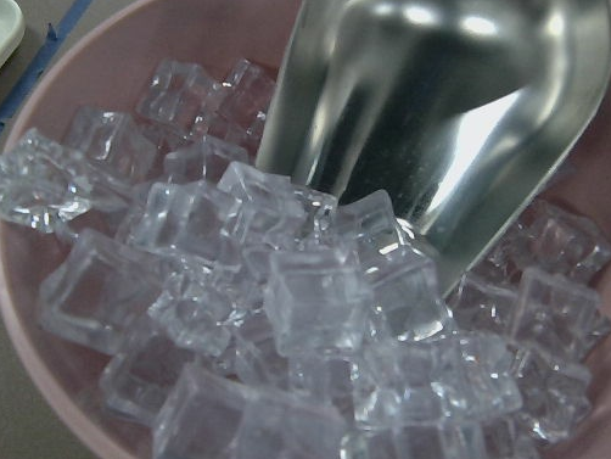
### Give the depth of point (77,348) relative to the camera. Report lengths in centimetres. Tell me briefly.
Looking through the camera, point (77,348) is about 14.5 cm away.

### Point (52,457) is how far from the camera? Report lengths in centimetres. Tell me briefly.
Seen from the camera, point (52,457) lies at a depth of 20.7 cm.

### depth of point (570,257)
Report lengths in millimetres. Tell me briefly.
Point (570,257) appears at a camera distance of 199 mm.

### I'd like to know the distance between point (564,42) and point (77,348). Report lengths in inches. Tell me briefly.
Measured point to point, point (564,42) and point (77,348) are 6.8 in apart.

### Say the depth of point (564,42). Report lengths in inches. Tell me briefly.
Looking through the camera, point (564,42) is about 7.2 in away.

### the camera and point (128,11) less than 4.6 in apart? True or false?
False.

